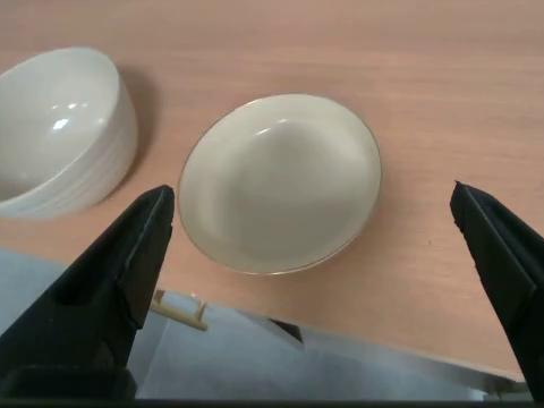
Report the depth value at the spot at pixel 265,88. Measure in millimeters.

Roughly 339 mm.

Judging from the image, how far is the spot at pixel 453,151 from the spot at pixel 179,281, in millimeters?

roughly 212 mm

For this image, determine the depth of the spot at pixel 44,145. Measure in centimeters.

34.2 cm or so.

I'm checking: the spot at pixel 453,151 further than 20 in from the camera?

no

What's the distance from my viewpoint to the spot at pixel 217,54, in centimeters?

I'd say 38.5 cm.

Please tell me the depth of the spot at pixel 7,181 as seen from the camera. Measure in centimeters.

31.2 cm, roughly.

